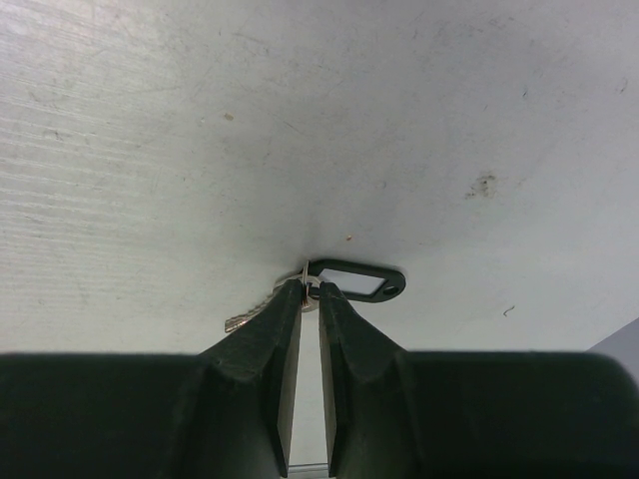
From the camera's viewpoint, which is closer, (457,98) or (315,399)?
(457,98)

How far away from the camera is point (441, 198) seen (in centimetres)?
14.1

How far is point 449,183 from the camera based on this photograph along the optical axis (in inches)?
5.37

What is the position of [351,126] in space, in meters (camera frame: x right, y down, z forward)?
(0.010, -0.032, 0.113)

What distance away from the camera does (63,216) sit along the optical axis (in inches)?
4.62

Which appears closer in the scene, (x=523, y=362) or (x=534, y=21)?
(x=523, y=362)

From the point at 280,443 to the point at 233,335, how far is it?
2.5 cm

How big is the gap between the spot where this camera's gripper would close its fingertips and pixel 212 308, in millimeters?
46

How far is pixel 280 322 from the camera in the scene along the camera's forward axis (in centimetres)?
9.9

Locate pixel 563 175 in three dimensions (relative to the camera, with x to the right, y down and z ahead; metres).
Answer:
(0.091, -0.023, 0.144)

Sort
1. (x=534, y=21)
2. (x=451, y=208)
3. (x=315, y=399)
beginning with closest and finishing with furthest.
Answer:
1. (x=534, y=21)
2. (x=451, y=208)
3. (x=315, y=399)

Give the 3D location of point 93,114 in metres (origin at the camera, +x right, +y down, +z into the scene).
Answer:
(-0.056, -0.031, 0.097)

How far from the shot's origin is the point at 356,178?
127mm

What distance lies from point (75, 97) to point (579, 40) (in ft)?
0.432

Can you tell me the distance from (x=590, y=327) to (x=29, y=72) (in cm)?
31.2

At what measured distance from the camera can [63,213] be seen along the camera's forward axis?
0.117 meters

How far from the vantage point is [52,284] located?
0.452 feet

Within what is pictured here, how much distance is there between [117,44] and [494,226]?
142 millimetres

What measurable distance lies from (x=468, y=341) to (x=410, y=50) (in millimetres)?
187

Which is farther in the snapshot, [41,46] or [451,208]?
[451,208]

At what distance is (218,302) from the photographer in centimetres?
16.2

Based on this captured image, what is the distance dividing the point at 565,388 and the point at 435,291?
160 millimetres

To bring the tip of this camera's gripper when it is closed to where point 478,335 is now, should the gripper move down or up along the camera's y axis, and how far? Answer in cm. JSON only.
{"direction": "down", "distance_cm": 3.9}

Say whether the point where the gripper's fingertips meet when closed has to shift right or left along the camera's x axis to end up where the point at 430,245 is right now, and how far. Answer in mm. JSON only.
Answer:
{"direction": "right", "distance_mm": 49}

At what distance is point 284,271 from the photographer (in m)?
0.156

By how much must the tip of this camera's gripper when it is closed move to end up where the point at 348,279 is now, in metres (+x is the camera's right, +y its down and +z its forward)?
(0.016, -0.001, 0.016)

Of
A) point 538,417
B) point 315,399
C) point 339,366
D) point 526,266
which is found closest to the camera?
point 538,417
